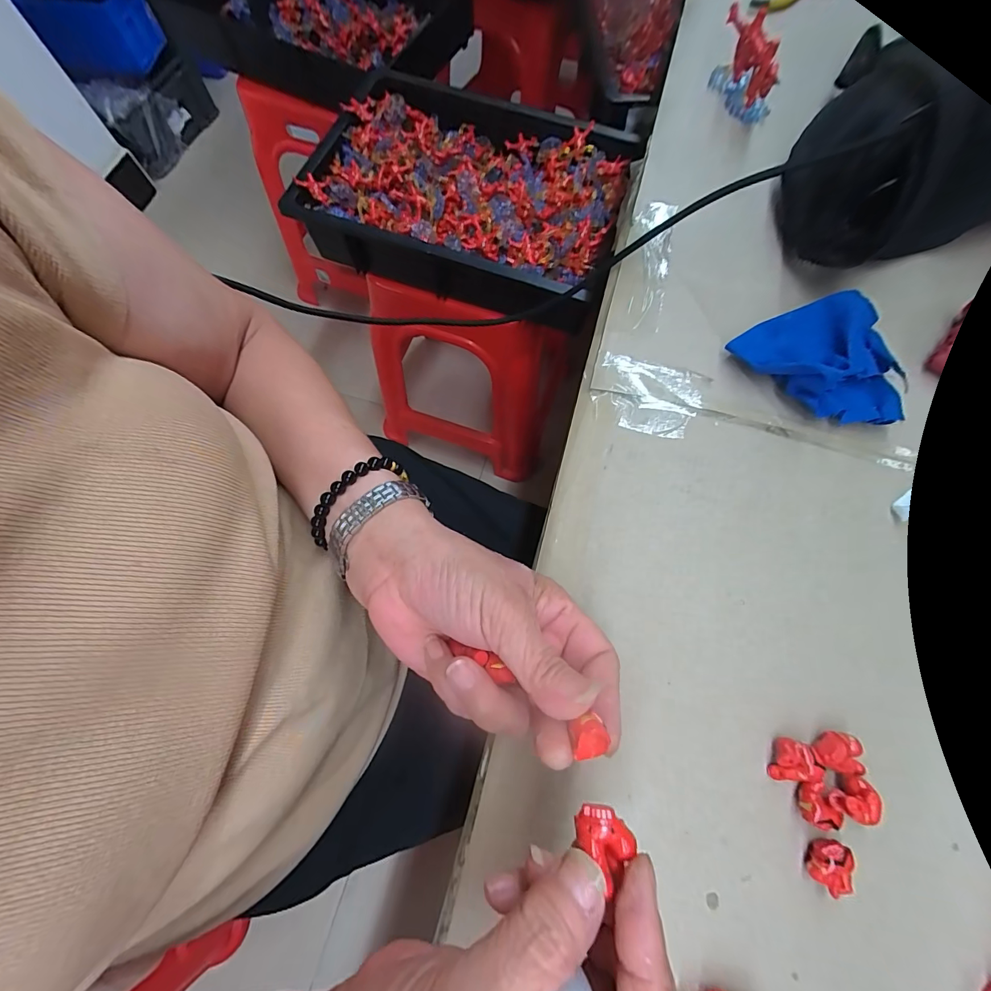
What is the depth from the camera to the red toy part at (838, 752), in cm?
21.1
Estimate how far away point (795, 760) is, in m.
0.204
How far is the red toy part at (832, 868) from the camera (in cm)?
19.7
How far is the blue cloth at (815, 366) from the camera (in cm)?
27.4
